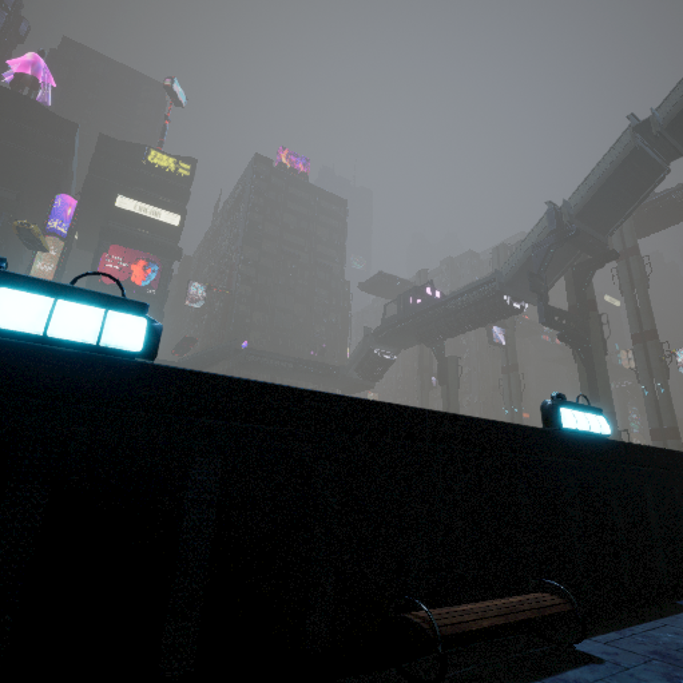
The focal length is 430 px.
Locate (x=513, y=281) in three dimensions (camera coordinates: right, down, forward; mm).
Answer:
(14274, -5052, 34419)

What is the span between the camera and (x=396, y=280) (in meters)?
61.6

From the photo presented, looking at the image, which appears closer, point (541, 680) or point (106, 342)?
point (106, 342)

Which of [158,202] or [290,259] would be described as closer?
[158,202]

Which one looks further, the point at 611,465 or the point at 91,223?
the point at 91,223

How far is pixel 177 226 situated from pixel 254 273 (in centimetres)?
1168

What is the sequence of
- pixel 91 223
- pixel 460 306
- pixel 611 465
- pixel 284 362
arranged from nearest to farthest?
pixel 611 465 → pixel 460 306 → pixel 284 362 → pixel 91 223

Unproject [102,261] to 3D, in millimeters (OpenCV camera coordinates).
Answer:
(-27637, -9478, 50929)

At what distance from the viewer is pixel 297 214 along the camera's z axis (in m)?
70.1

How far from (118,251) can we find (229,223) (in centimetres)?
2384

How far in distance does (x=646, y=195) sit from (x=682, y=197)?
14.9 meters

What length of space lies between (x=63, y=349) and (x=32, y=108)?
67.2m

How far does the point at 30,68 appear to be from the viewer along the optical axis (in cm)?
5454

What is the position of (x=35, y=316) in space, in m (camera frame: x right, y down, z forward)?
(-1.85, -0.16, 2.69)

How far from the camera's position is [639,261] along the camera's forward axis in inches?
1606

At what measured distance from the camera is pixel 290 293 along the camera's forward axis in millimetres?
63972

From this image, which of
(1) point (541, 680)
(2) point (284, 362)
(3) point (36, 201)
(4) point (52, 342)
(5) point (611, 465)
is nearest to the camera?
(4) point (52, 342)

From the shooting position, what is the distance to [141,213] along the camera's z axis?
184 feet

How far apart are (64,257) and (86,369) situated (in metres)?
57.9

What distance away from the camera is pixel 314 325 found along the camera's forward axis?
212 feet

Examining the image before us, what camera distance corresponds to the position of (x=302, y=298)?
66.6 m

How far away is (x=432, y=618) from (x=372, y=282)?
5960 cm

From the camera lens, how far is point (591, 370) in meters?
31.8
